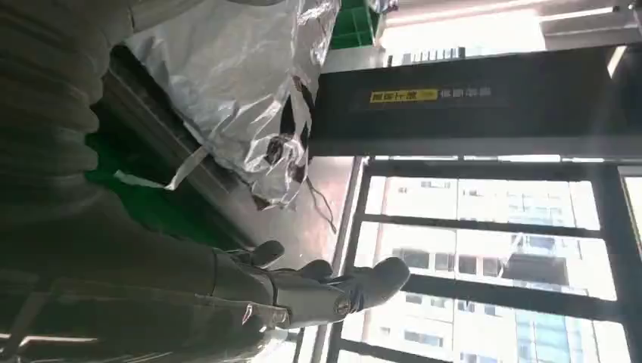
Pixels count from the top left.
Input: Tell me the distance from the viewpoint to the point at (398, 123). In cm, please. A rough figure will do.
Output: 43 centimetres
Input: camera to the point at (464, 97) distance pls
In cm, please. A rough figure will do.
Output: 42 centimetres
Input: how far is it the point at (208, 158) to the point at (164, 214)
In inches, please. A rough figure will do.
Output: 4 inches
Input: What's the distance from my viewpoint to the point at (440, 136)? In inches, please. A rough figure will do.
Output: 16 inches
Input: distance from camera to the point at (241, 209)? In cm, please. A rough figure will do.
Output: 40 centimetres
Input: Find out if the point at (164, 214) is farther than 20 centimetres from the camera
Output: Yep
